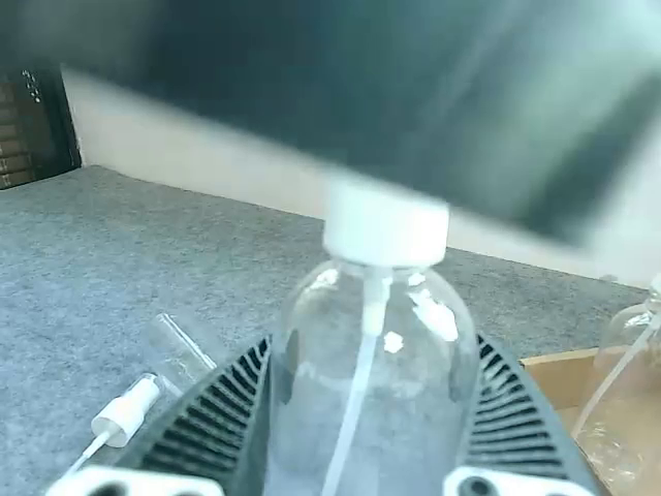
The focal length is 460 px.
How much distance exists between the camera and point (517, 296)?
41.2cm

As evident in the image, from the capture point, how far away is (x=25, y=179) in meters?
0.669

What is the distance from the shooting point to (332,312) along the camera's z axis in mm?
96

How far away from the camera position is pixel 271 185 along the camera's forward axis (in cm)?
58.0

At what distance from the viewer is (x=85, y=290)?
0.412 m

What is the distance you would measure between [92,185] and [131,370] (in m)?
0.426

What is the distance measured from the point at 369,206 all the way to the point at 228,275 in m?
0.368

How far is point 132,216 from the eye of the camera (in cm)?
56.1

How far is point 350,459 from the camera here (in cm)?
9.6

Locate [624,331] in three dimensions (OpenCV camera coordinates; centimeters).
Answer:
(13.5, 4.0, 22.4)

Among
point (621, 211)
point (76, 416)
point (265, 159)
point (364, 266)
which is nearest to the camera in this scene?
point (364, 266)

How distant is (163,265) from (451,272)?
280 mm

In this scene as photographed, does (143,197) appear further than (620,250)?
Yes

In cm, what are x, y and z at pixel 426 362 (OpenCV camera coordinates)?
(1.6, 2.2, 9.1)

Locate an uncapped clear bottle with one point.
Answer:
(181, 346)

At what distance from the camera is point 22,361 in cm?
32.8

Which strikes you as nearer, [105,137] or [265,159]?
[265,159]

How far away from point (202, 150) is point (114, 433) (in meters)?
0.420
